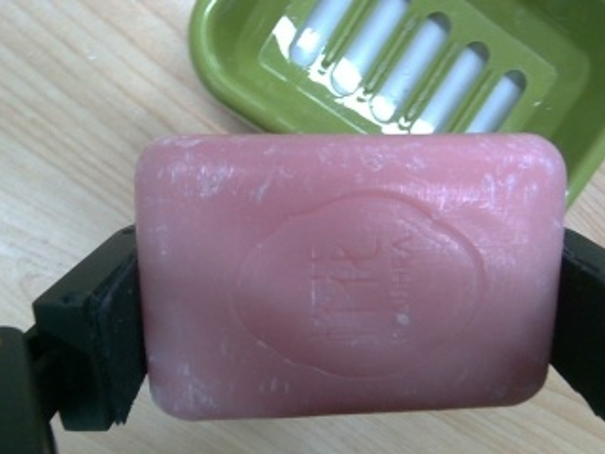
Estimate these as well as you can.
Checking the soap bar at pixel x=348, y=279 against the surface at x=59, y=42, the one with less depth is the soap bar at pixel x=348, y=279.
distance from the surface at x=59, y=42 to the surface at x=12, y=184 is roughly 56 millimetres
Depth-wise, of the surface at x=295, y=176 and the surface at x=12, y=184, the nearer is the surface at x=295, y=176.
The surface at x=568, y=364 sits 74 millimetres from the camera.
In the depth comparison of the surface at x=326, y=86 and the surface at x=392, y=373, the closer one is the surface at x=392, y=373.
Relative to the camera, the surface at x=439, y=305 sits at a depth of 67 millimetres.
